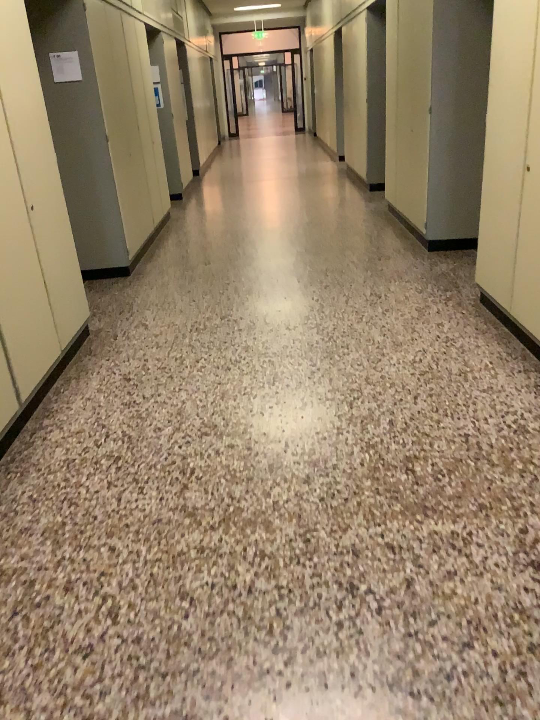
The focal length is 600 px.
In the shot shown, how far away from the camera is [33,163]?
3.09 m

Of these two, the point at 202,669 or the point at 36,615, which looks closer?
the point at 202,669

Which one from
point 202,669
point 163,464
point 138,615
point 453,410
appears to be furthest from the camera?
point 453,410

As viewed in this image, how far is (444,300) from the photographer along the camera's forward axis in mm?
4121

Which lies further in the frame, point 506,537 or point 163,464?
point 163,464

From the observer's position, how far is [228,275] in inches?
196

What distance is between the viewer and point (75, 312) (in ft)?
12.0

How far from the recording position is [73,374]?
351cm

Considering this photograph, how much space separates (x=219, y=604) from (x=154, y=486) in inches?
28.1

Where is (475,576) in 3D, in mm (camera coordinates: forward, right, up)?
(1859, 643, -699)

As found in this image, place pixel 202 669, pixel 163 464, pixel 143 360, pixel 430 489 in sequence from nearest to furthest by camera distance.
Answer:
pixel 202 669
pixel 430 489
pixel 163 464
pixel 143 360

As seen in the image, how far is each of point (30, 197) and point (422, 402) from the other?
2.22 m

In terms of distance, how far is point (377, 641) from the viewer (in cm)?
168

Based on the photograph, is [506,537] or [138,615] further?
[506,537]

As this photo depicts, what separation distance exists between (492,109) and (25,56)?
2444 mm

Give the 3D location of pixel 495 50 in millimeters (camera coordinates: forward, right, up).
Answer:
(3143, 1191, 1588)

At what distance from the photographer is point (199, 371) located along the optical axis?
341 cm

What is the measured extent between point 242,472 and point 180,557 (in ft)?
1.72

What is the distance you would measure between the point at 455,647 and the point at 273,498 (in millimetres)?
871

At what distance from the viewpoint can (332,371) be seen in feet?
10.8

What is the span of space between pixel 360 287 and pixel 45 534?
301 centimetres

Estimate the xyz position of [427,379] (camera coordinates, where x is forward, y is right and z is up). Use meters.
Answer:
(3.08, 0.82, -0.14)

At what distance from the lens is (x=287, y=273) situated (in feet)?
16.2
